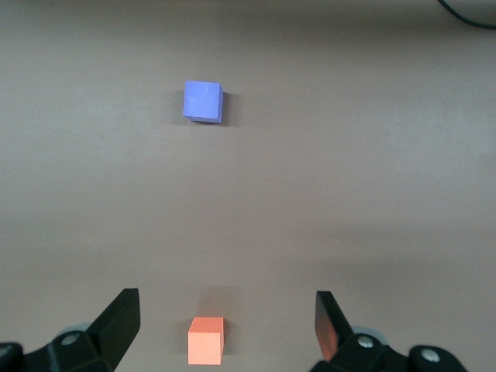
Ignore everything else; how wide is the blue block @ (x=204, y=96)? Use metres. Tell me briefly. The blue block @ (x=204, y=96) is roughly 0.064 m across.
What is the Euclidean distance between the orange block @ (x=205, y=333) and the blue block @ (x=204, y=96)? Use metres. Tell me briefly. The blue block @ (x=204, y=96) lies at a distance from the orange block @ (x=205, y=333) of about 0.429 m.
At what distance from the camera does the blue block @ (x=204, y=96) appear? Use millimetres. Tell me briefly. The distance between the lens and the blue block @ (x=204, y=96) is 513 mm.
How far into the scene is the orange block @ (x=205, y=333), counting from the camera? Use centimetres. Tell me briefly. Relative to the camera, the orange block @ (x=205, y=333) sits at a depth of 55.3 cm.
